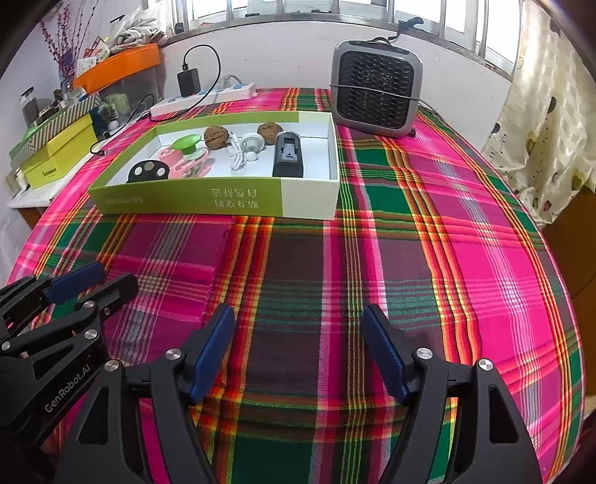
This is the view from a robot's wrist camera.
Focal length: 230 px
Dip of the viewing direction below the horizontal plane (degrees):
50
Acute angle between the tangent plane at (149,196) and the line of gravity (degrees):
0
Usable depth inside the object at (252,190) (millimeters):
34
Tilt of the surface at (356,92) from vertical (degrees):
3
